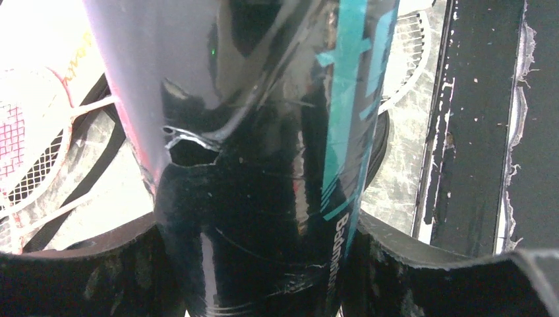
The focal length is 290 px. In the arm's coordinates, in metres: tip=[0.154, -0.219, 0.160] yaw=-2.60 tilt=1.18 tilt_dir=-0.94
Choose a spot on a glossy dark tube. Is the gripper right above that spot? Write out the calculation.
Glossy dark tube: at (245, 77)
Going straight down, the gripper lands at: (267, 193)
Gap right in the image: about 0.022 m (measured parallel to the ground, though from here the point appears left of the landing spot)
Gap up in the image: about 0.005 m
Image right, in the arm's axes = (cos(yaw), sin(yaw)) = (cos(-2.60), sin(-2.60)) = (-0.857, -0.516)
Image up, in the arm's axes = (-sin(yaw), cos(yaw)) = (0.516, -0.857)
Move = gap right * image right + gap up * image up = 0.022 * (-0.857, -0.516) + 0.005 * (0.516, -0.857) = (-0.016, -0.016) m
Goal = tip + move = (0.154, -0.219) + (-0.016, -0.016) = (0.138, -0.235) m
Length of the move = sqrt((-0.016)^2 + (-0.016)^2) = 0.023 m
Lined up (within 0.02 m)? 0.023 >= 0.02, so no
